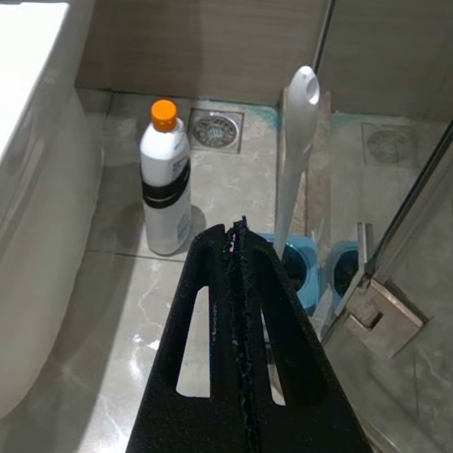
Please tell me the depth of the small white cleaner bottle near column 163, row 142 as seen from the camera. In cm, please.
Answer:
~64.1 centimetres.
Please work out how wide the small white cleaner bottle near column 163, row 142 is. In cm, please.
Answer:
~6.7 centimetres.
